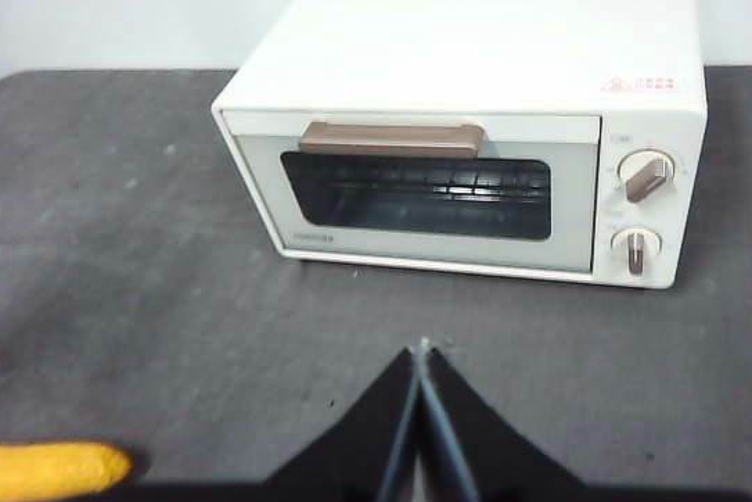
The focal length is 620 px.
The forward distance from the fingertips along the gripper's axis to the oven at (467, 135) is 31.3 cm.
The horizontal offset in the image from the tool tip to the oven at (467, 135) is 3.2 cm right.
